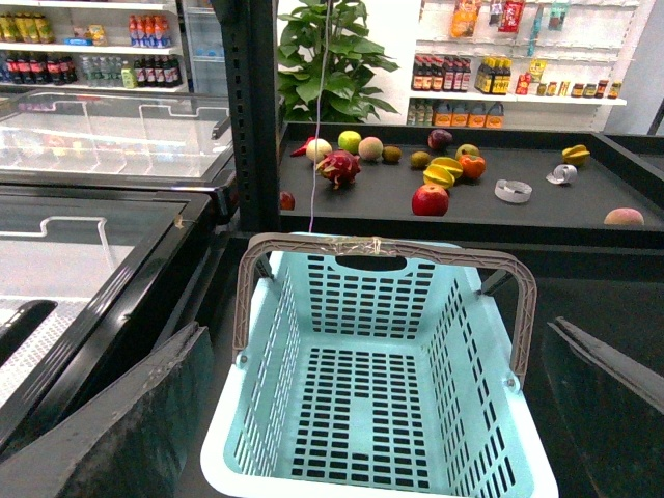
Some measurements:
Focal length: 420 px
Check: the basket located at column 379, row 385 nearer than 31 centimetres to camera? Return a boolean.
false
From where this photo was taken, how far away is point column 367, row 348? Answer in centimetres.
70.9 centimetres
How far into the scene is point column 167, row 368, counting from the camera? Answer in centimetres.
8.0 centimetres
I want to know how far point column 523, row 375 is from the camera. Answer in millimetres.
401 millimetres
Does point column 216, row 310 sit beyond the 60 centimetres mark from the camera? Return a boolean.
true
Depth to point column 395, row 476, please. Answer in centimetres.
52.4 centimetres
